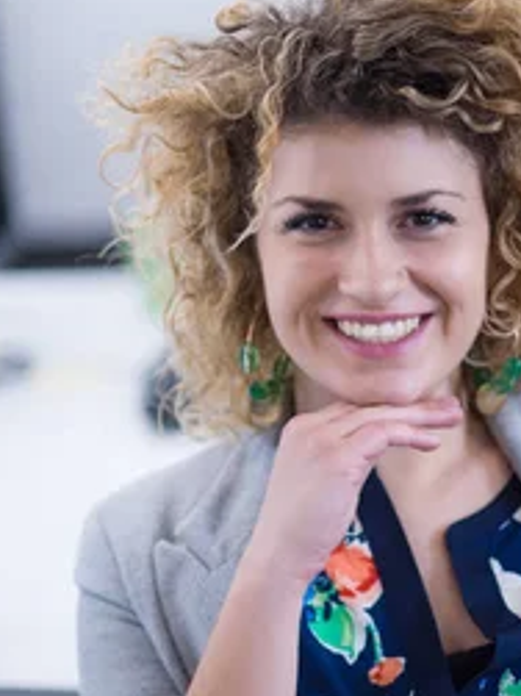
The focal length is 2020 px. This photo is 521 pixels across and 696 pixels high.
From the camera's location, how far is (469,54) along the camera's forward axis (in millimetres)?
1344

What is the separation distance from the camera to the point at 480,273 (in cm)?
136

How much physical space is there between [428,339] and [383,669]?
0.72 ft

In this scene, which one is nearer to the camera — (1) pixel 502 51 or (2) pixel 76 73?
(1) pixel 502 51

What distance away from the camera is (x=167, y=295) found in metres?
1.54

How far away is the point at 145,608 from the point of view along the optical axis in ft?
4.44

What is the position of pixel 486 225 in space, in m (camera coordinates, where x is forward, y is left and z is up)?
(1.39, -0.15, 0.08)

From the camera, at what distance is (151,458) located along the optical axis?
7.26 ft

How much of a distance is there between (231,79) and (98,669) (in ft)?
1.35

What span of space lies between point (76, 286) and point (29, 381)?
1.29ft

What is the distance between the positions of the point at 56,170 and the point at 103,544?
4.28 m

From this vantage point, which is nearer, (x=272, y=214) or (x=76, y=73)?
(x=272, y=214)

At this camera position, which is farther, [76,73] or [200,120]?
[76,73]

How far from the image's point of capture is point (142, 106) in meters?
1.44

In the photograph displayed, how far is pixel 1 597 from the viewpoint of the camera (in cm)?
193

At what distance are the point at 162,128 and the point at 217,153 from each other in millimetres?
52

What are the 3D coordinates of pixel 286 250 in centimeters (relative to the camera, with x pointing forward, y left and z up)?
(134, -2, 6)

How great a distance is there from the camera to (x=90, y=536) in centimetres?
140

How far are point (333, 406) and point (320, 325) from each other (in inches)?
2.2

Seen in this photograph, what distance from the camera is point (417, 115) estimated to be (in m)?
1.33

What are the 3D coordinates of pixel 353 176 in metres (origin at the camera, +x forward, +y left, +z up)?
(1.32, -0.06, 0.11)
